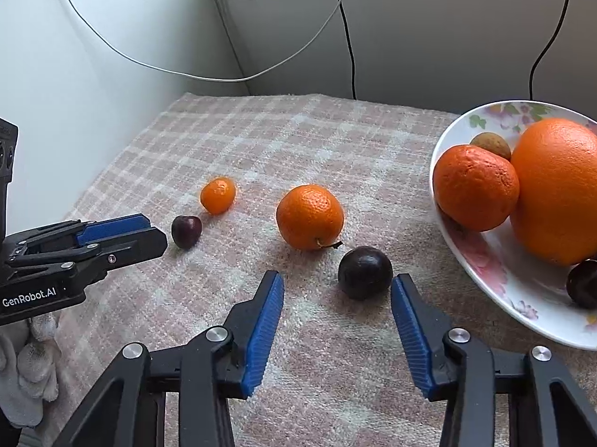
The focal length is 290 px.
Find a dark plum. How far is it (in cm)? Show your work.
Location: (364, 273)
Endpoints: (338, 282), (390, 261)
Size in the image = sqrt((390 - 338)^2 + (282 - 261)^2) = 56 px
True size: about 2.7 cm
Distance = focal length * true size / size in the image = 290 * 2.7 / 56 = 14.0 cm
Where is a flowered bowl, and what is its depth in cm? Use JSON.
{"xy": [526, 286], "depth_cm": 10.8}
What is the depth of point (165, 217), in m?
0.216
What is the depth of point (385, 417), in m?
0.103
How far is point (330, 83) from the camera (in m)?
0.416
